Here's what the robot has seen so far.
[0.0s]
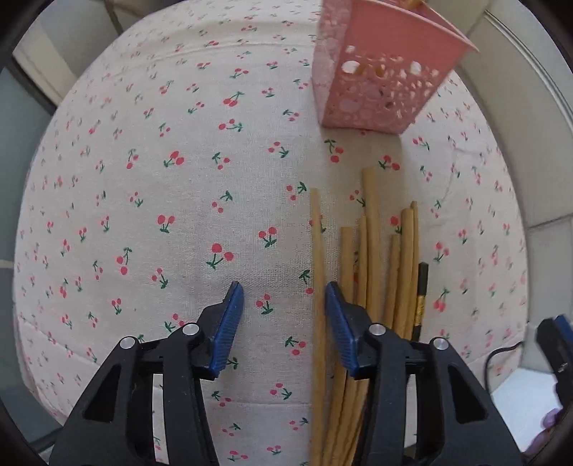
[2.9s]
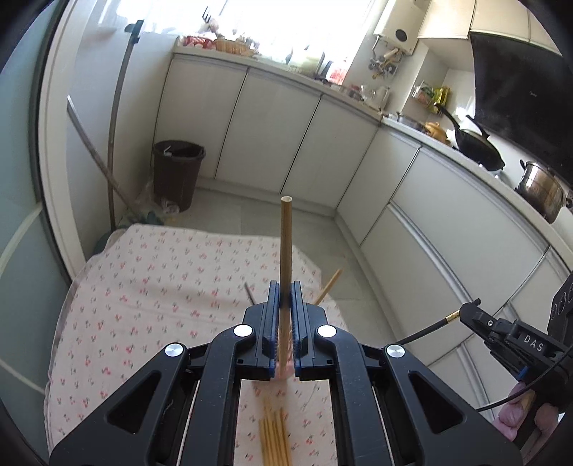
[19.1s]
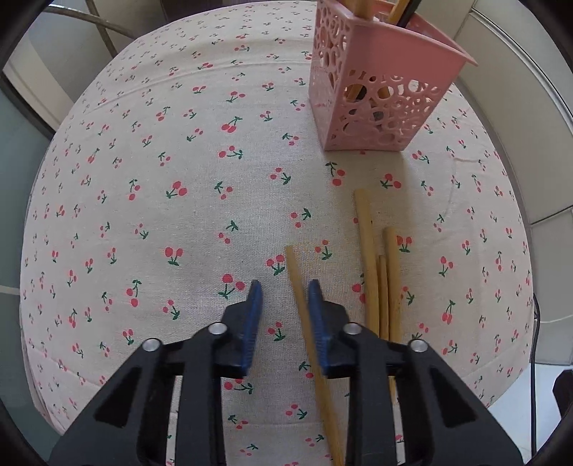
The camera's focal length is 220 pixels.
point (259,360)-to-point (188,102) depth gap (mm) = 45
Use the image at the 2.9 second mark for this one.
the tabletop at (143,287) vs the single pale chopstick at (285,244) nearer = single pale chopstick
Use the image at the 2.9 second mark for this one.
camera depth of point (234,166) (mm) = 1167
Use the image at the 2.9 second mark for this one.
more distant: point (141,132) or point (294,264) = point (141,132)
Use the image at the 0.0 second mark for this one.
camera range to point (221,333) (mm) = 76
